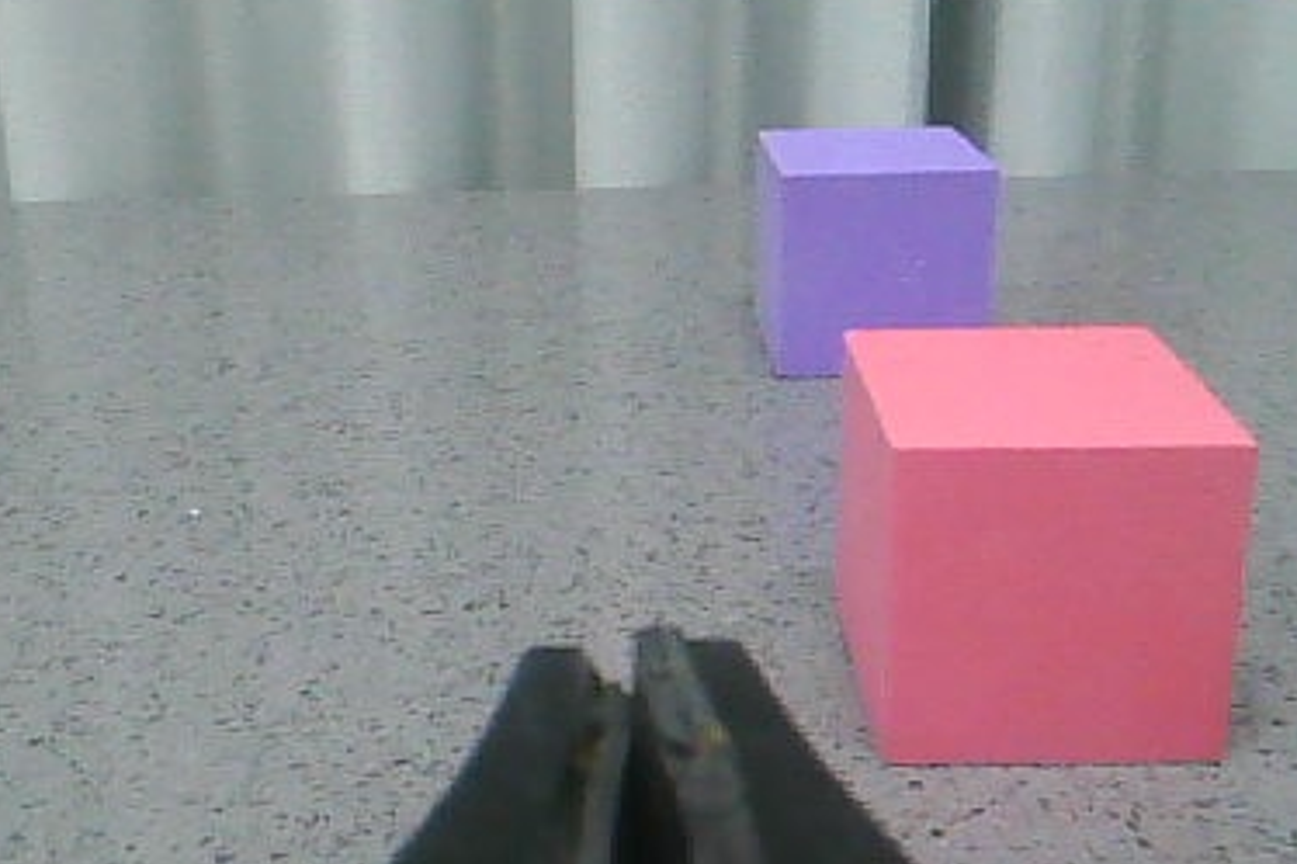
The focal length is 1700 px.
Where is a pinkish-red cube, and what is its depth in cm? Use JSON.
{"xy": [1049, 480], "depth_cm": 27.9}
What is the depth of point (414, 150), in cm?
69.5
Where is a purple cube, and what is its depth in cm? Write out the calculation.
Pixel: (879, 220)
Opposite edges: (761, 253), (993, 253)
Apparent size = 993 - 761 = 232 px
Actual size ~ 6.4 cm
Distance = focal length * actual size / apparent size = 1700 * 6.4 / 232 = 46.9 cm
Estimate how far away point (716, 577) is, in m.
0.365
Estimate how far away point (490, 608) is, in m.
0.353
